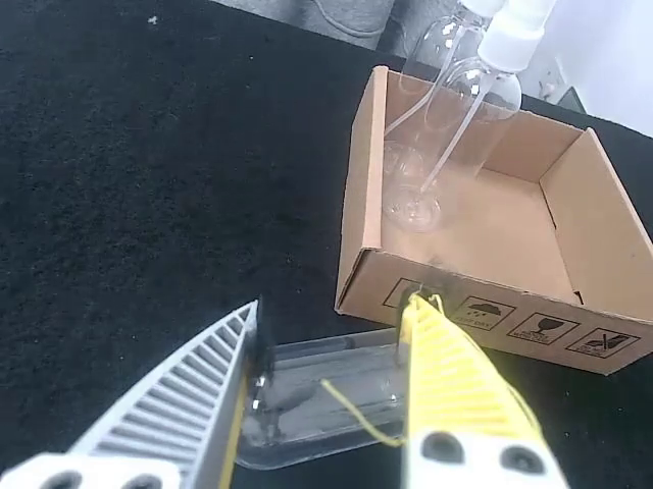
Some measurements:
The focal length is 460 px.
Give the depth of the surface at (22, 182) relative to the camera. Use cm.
23.5 centimeters
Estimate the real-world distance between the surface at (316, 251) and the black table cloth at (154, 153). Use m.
0.111 meters
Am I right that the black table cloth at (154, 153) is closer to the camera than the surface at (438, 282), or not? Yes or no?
no
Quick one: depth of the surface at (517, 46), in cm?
20.8 centimeters
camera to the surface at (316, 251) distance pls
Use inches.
10.0 inches
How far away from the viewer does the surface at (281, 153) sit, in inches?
11.7 inches
